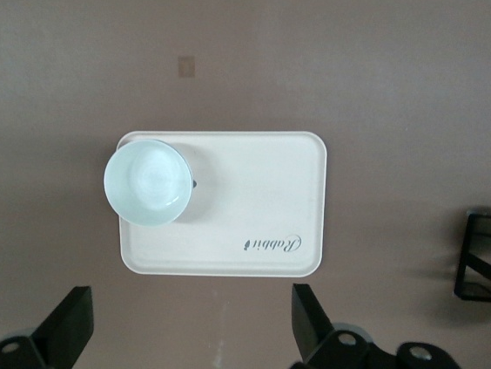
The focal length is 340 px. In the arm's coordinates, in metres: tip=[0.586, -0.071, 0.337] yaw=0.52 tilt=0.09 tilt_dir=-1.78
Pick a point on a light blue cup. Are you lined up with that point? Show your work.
Light blue cup: pixel (147, 176)
Going straight down, the gripper lands at: (222, 169)
Offset right in the image: about -0.108 m
Offset up in the image: about -0.007 m
Image right, in the arm's axes = (cos(yaw), sin(yaw)) = (cos(0.52), sin(0.52)) = (0.868, 0.497)
Image up, in the arm's axes = (-sin(yaw), cos(yaw)) = (-0.497, 0.868)
Move = offset right * image right + offset up * image up = -0.108 * (0.868, 0.497) + (-0.007) * (-0.497, 0.868) = (-0.090, -0.060) m
Goal = tip + move = (0.586, -0.071) + (-0.090, -0.060) = (0.496, -0.131) m
Length of the move = sqrt((-0.090)^2 + (-0.060)^2) = 0.108 m
Lined up (within 0.02 m)? 0.108 >= 0.02, so no
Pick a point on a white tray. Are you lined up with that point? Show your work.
White tray: pixel (252, 220)
Going straight down, the gripper lands at: (222, 169)
Offset right in the image: about 0.043 m
Offset up in the image: about -0.079 m
Image right, in the arm's axes = (cos(yaw), sin(yaw)) = (cos(0.52), sin(0.52)) = (0.868, 0.497)
Image up, in the arm's axes = (-sin(yaw), cos(yaw)) = (-0.497, 0.868)
Move = offset right * image right + offset up * image up = 0.043 * (0.868, 0.497) + (-0.079) * (-0.497, 0.868) = (0.077, -0.047) m
Goal = tip + move = (0.586, -0.071) + (0.077, -0.047) = (0.663, -0.118) m
Length of the move = sqrt(0.077^2 + (-0.047)^2) = 0.090 m
Lined up (within 0.02 m)? 0.090 >= 0.02, so no
